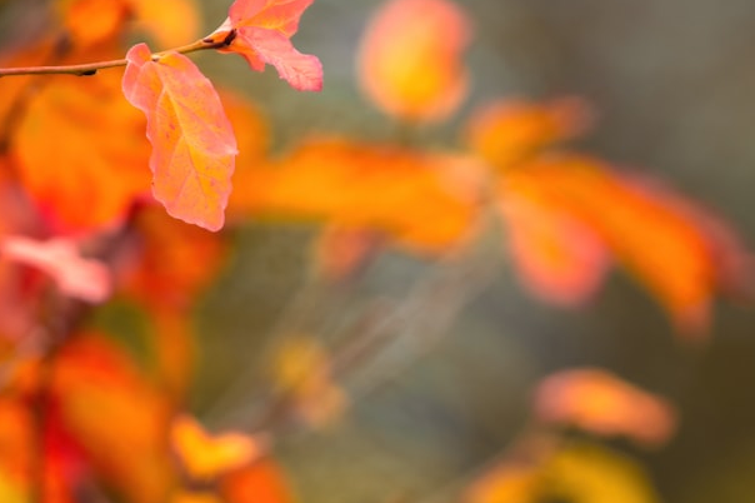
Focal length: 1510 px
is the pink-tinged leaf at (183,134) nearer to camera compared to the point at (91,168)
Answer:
yes
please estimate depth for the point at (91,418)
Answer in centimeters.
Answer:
49.6
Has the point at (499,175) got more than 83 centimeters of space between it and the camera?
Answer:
no
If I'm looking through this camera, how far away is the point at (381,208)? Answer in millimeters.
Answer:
478
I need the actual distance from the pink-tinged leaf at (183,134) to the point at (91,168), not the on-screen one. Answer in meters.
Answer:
0.099
